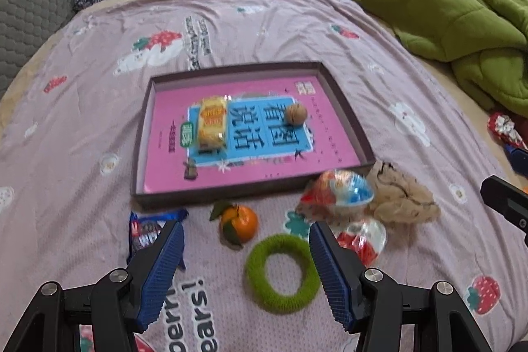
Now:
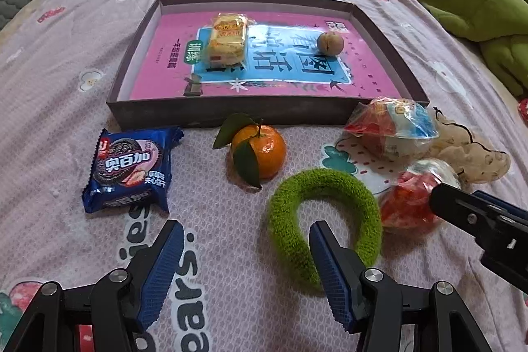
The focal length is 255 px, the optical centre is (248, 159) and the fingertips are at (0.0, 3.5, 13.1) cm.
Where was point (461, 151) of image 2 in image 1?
[391, 209]
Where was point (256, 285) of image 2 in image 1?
[243, 308]
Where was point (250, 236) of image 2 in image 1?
[238, 279]
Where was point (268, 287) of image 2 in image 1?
[250, 310]
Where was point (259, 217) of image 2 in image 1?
[242, 267]
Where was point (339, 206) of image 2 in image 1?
[295, 256]
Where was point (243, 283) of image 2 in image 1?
[235, 308]
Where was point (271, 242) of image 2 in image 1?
[251, 283]
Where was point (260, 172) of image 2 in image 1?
[241, 239]
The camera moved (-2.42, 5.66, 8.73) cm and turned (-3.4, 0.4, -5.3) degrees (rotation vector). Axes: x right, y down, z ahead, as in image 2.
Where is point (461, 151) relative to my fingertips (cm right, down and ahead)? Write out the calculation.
Same point in image 1: (391, 209)
Lens distortion: too large to triangulate
Depth by eye ≈ 15.1 cm
Right of the camera ≈ 17.0 cm
Down from the camera ≈ -0.6 cm
From the fingertips = (right, down, depth) − fingertips = (17.0, -0.6, 15.1) − (0.0, 3.5, 13.1) = (17.0, -4.1, 2.0) cm
Between the fingers? no
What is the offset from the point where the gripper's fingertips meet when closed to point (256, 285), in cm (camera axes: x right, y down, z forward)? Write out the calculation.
Same point in image 1: (243, 308)
Lens distortion: too large to triangulate
Depth by eye ≈ 13.5 cm
Right of the camera ≈ 0.5 cm
Down from the camera ≈ 7.3 cm
From the fingertips = (right, down, depth) − fingertips = (0.5, 7.3, 13.5) − (0.0, 3.5, 13.1) = (0.5, 3.8, 0.4) cm
Between the fingers? no
